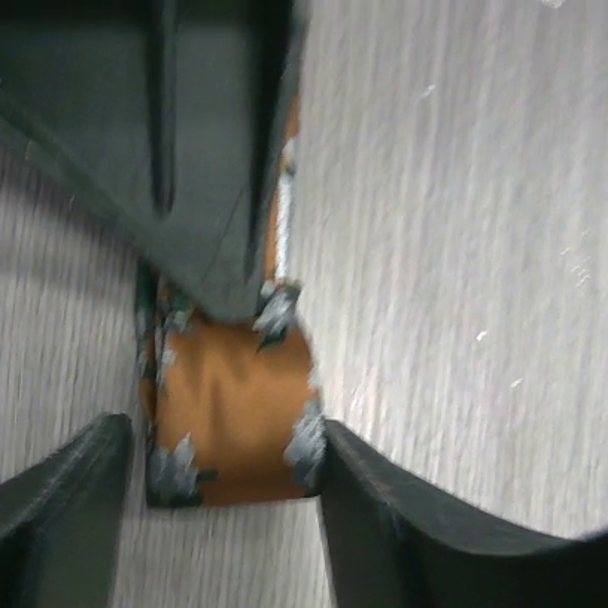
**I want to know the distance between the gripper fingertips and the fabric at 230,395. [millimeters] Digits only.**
15

